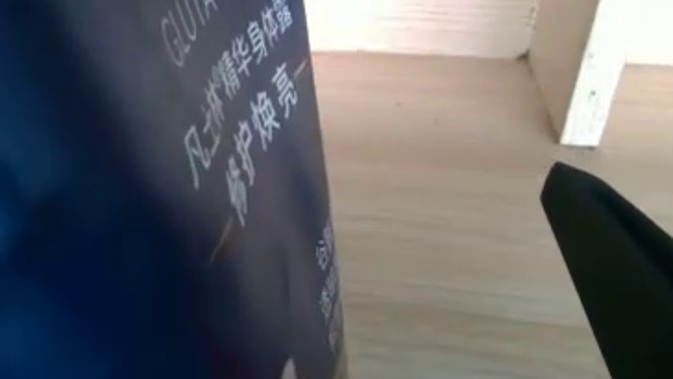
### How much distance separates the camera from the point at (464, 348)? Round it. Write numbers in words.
Twenty centimetres

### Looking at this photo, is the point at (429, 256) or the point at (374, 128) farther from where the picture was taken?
The point at (374, 128)

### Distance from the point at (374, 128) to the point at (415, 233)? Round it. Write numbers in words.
Nine centimetres

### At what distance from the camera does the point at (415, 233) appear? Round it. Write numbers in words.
Twenty-five centimetres

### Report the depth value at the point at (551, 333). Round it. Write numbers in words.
Twenty-one centimetres

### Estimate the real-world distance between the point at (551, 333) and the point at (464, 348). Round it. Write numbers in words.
Three centimetres

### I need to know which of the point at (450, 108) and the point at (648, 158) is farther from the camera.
The point at (450, 108)

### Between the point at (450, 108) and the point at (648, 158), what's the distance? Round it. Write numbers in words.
Ten centimetres

